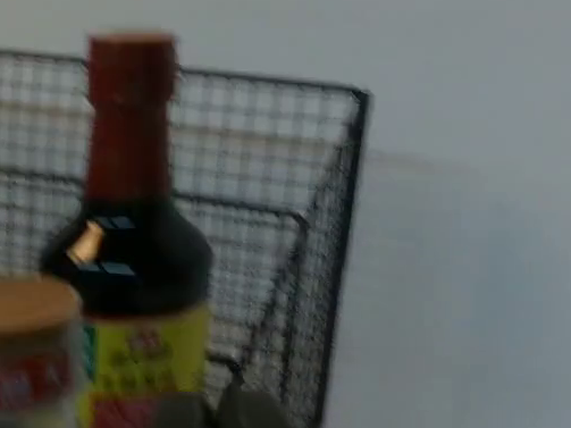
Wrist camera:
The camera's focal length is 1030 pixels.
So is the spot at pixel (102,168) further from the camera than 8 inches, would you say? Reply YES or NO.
YES
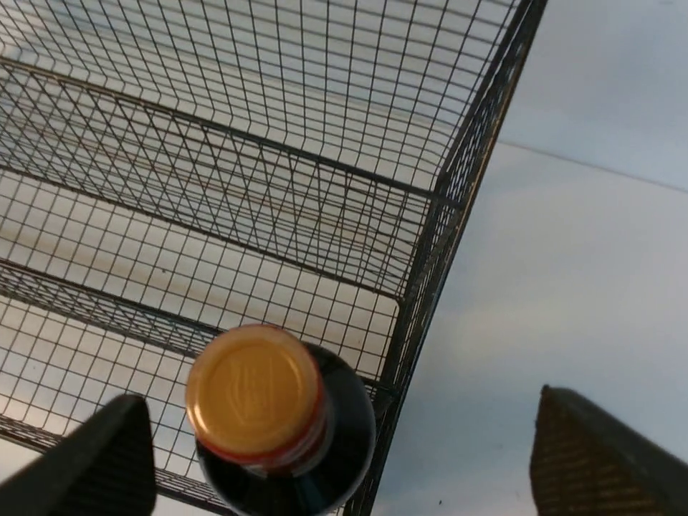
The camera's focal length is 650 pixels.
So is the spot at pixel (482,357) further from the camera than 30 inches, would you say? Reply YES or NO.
NO
